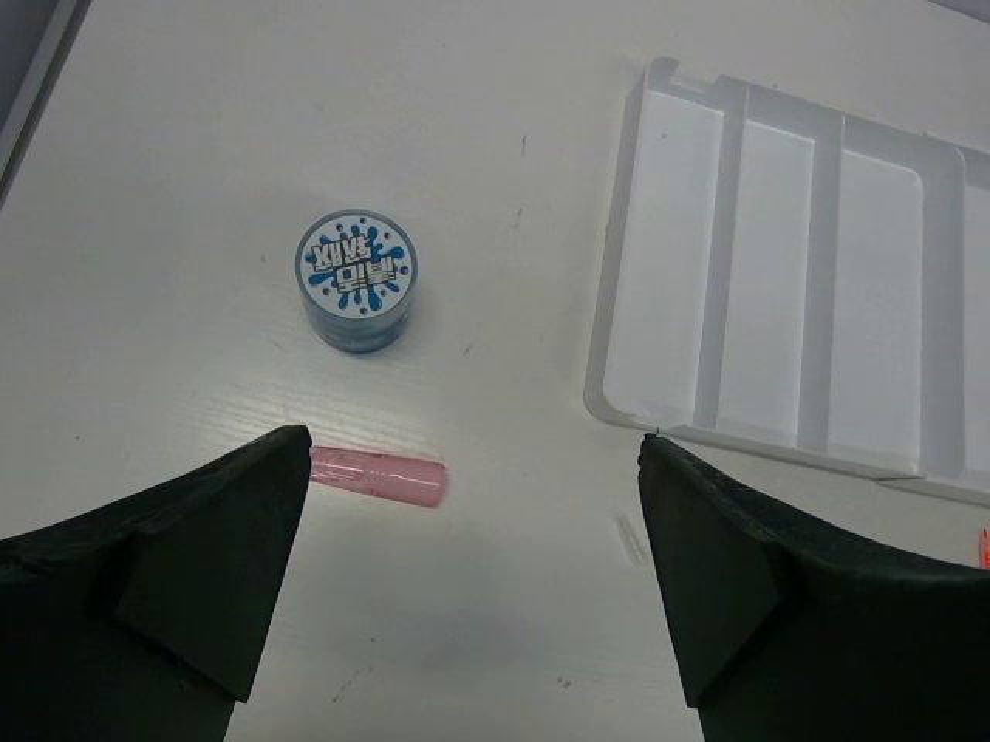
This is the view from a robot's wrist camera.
Measured against the claw, the pink capsule at pixel (379, 475) lies left.
Along the gripper's pointing direction, the pink capsule at pixel (379, 475) lies ahead of the fingertips by 0.102 meters.
